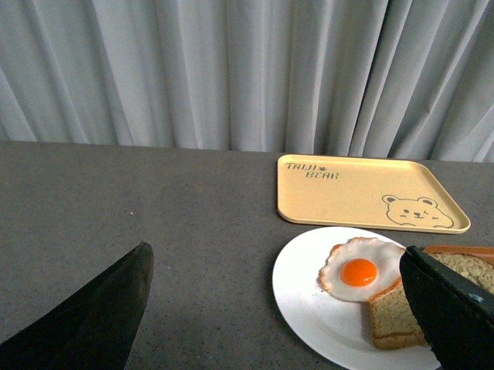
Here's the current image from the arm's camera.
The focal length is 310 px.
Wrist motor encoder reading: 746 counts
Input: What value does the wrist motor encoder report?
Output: The wrist motor encoder reports 746 counts.
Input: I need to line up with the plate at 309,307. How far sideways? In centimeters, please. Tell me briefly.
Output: Something like 6.3 cm right.
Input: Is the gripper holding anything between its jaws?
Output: No, the black jaws are spread apart and nothing appears to be gripped between them.
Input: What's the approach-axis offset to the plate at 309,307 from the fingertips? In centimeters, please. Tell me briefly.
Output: Something like 15.9 cm.
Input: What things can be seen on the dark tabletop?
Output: White plate, fried egg, bread-like pieces, tan bear-face board
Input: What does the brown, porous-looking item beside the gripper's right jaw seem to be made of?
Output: It seems to be made of bread, or something that looks like it.
